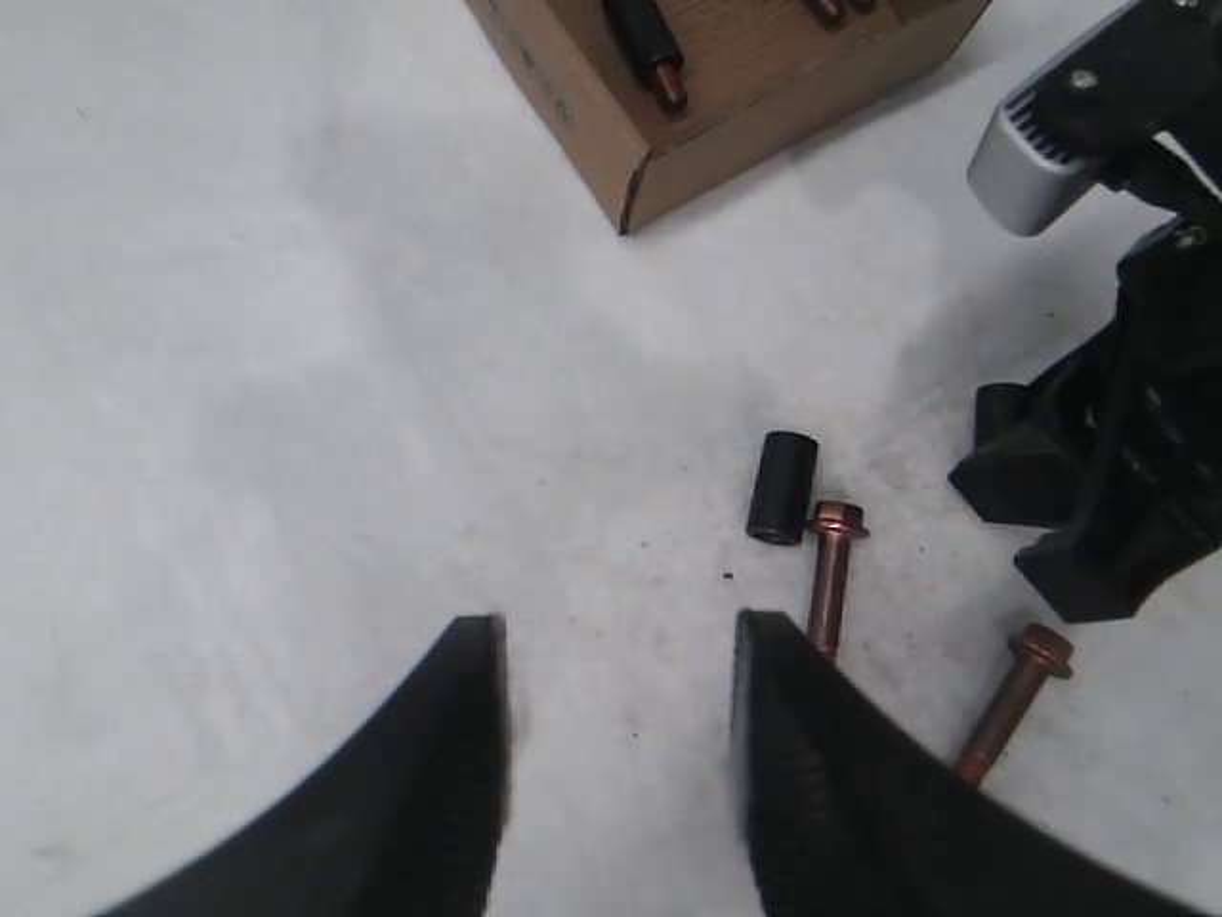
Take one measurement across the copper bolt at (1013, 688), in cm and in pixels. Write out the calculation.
True size ≈ 4.6 cm
Opposite edges: (962, 751), (1058, 636)
Apparent size = √((1058 - 962)² + (751 - 636)²) = 150 px
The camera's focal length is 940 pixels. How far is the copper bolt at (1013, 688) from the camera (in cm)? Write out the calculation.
Distance = focal length · true size / apparent size = 940 · 4.6 / 150 = 28.8 cm
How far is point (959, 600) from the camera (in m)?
0.304
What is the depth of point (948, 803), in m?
0.075
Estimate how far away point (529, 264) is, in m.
0.317
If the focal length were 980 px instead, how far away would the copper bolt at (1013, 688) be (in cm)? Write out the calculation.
Distance = focal length · true size / apparent size = 980 · 4.6 / 150 = 30.1 cm
